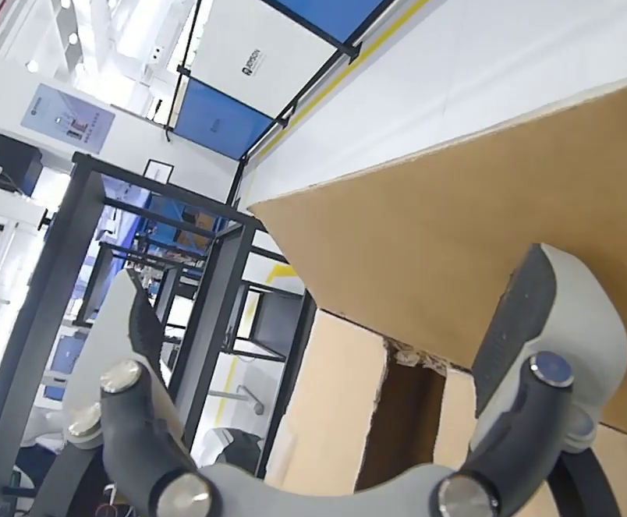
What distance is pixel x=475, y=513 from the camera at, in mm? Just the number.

55

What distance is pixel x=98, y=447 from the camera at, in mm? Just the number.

79

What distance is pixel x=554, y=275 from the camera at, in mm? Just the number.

82

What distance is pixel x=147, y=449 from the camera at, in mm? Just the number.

69

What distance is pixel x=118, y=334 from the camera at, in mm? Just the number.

95

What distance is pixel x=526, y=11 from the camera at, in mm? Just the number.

1311

